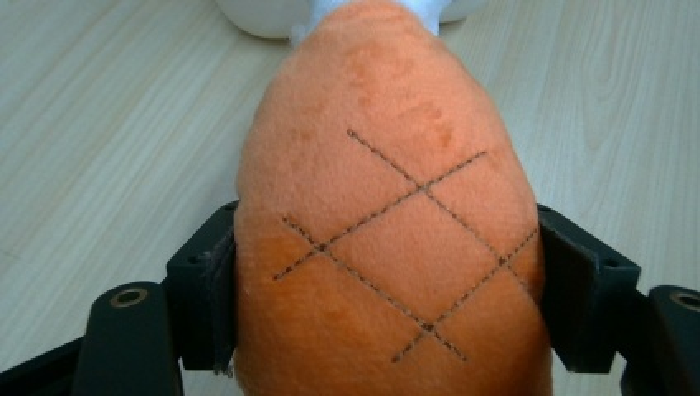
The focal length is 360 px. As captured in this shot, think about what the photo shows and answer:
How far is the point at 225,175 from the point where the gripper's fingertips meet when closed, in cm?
10.7

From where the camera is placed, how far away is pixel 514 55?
22.8cm

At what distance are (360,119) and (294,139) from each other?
0.014 metres

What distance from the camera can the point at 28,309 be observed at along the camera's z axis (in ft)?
0.524

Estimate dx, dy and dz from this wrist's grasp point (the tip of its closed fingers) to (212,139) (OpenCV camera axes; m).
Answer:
(-0.084, -0.038, 0.080)

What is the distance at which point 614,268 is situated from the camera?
0.214ft

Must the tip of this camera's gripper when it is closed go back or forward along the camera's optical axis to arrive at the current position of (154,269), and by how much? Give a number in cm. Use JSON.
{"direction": "forward", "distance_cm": 5.7}

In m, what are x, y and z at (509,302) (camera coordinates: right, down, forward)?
(0.031, 0.020, 0.068)

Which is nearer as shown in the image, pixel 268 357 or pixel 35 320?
pixel 268 357

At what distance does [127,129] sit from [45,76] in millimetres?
58

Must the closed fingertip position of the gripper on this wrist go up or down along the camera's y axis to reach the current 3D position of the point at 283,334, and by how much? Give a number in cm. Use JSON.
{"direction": "down", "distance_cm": 1.9}

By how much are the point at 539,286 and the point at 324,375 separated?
0.049 metres

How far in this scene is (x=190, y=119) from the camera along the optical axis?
19.5cm

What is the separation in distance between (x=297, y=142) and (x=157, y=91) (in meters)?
0.168

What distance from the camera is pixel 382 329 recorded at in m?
0.063

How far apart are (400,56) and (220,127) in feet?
0.482

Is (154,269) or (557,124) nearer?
(154,269)

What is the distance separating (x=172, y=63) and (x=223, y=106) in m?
0.042

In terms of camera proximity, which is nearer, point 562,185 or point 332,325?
point 332,325

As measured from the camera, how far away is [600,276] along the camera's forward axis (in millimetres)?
66

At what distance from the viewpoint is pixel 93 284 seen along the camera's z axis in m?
0.165

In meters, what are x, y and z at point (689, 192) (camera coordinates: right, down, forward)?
(0.198, -0.003, 0.206)

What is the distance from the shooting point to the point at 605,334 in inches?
2.71

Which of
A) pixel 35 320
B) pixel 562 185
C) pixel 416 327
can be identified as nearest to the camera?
pixel 416 327

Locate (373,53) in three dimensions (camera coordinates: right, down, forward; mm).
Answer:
(5, -29, 73)

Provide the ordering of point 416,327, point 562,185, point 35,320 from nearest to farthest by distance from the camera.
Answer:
point 416,327
point 35,320
point 562,185

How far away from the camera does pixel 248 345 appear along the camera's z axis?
0.072 meters
